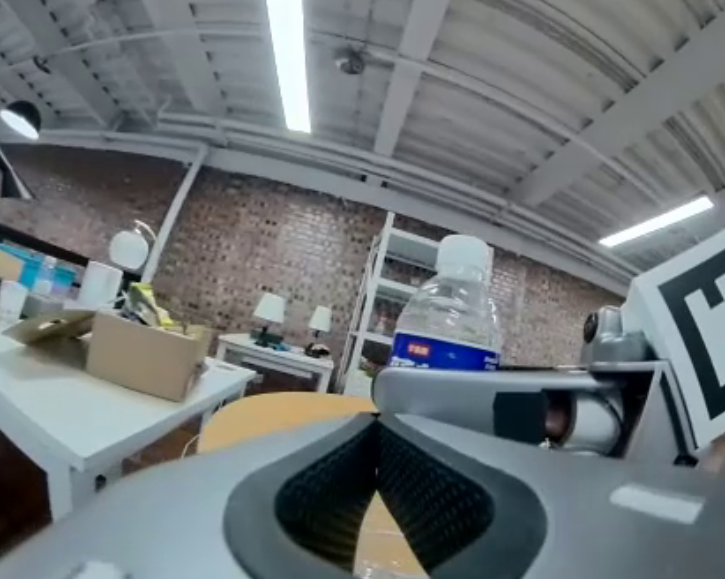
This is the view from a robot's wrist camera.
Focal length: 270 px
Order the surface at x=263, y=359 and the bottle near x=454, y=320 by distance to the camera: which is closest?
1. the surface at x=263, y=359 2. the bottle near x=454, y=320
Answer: 2
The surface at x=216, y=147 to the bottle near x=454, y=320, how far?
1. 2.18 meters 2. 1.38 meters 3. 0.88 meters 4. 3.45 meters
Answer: 4
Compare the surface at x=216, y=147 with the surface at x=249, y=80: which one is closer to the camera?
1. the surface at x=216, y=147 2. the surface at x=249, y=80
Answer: 2
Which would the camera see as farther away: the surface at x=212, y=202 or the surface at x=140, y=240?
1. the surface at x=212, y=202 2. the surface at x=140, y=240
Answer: 1
